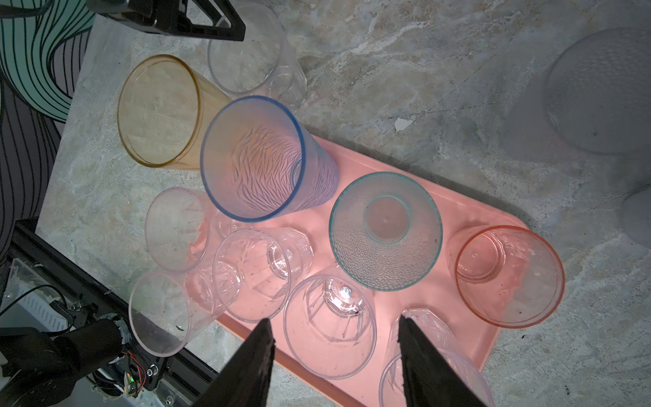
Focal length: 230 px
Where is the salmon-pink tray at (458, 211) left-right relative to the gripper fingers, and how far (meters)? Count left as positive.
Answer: -0.140
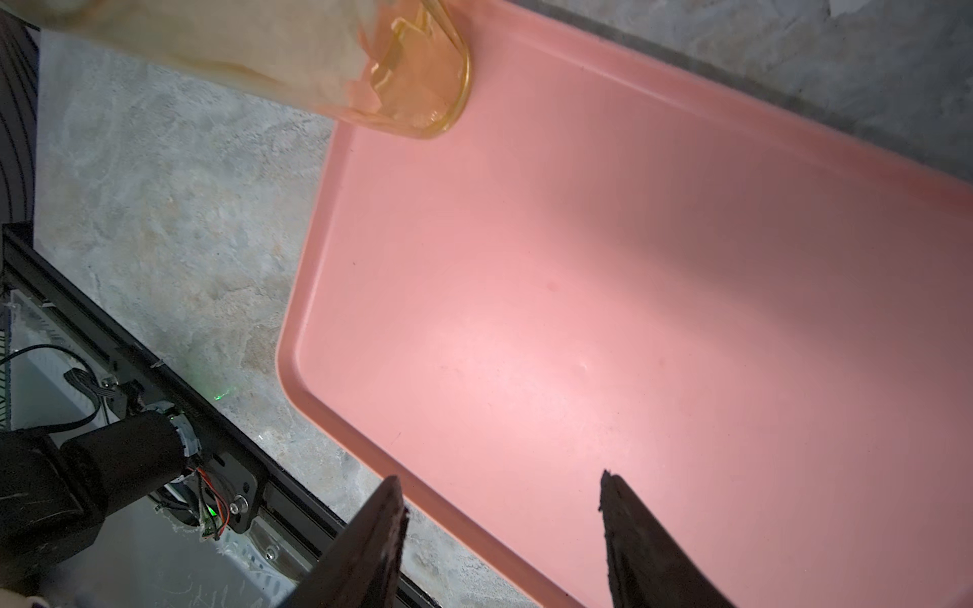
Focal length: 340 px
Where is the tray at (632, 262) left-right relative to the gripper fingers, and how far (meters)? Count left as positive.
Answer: -0.069
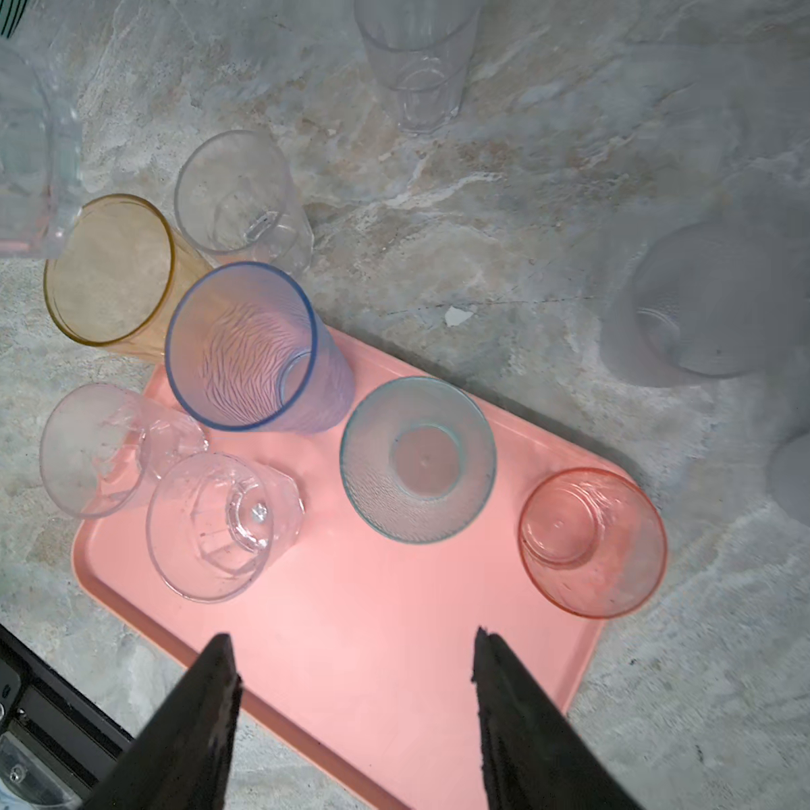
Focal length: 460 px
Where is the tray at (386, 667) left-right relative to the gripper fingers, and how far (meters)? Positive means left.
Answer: -0.029
